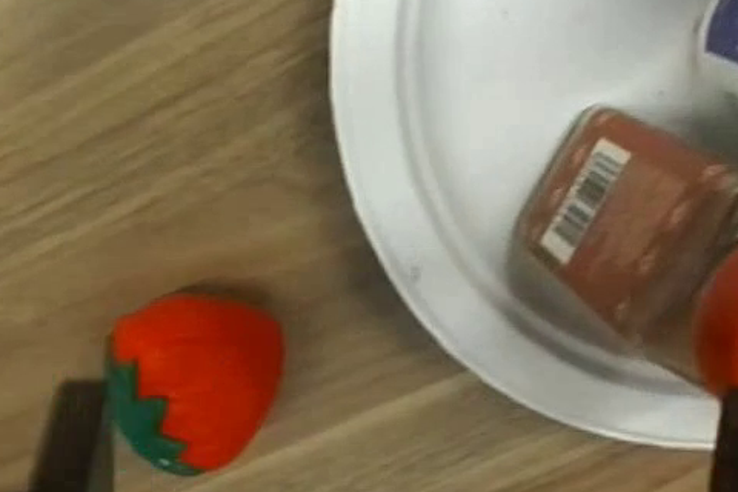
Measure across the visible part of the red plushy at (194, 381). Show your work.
True span ≈ 4.6 cm
Opposite edges: (194, 292), (194, 475)
Span in pixels = 475 − 292 = 183 px
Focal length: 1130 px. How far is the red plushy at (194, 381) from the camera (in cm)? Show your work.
Distance = focal length × true span ÷ span in pixels = 1130 × 4.6 ÷ 183 = 28.4 cm
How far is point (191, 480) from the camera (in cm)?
32.9
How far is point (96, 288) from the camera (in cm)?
30.7
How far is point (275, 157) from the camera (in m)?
0.297
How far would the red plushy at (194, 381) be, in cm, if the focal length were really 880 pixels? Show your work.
Distance = focal length × true span ÷ span in pixels = 880 × 4.6 ÷ 183 = 22.1 cm
